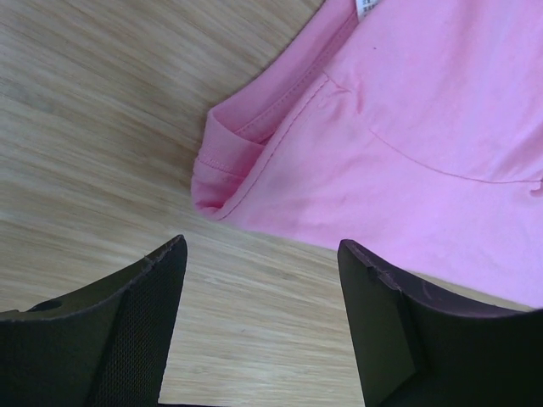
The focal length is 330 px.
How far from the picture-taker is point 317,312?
0.232 m

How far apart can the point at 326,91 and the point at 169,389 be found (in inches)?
7.98

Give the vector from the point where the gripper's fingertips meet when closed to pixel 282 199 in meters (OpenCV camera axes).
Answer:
(0.009, -0.021, 0.034)

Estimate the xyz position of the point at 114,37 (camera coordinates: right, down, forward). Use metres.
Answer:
(-0.061, -0.065, 0.127)

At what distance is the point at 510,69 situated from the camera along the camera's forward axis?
0.205 metres

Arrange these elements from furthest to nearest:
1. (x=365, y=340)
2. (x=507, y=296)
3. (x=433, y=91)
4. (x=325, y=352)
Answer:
(x=507, y=296) → (x=325, y=352) → (x=433, y=91) → (x=365, y=340)

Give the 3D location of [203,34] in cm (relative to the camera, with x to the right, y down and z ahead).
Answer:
(-2.9, -7.1, 13.7)

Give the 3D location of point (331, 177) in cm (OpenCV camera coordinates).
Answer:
(3.3, -1.6, 18.9)

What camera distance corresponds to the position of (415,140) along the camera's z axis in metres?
0.201

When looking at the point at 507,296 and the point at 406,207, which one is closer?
the point at 406,207

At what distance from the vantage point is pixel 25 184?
13.6cm

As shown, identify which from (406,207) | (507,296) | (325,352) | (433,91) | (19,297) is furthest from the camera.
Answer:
(507,296)

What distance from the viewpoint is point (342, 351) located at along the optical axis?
0.854 feet

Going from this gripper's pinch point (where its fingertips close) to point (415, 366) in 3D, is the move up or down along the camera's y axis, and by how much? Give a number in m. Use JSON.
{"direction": "down", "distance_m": 0.019}

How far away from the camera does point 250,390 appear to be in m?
0.240

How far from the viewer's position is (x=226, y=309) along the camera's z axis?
0.201 metres

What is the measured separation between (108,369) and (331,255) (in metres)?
0.158

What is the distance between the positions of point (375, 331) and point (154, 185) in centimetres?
11.3

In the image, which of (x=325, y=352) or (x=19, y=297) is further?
(x=325, y=352)

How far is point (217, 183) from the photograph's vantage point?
6.29 inches

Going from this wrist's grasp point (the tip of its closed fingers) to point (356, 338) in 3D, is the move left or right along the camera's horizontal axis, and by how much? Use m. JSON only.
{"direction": "right", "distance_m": 0.034}

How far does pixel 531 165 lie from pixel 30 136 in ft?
1.044

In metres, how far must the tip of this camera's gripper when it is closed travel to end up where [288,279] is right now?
0.068

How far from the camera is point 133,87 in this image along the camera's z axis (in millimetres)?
136

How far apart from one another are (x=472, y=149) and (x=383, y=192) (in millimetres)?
73

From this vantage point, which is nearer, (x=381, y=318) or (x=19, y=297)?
(x=381, y=318)

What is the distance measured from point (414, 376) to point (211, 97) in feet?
0.423
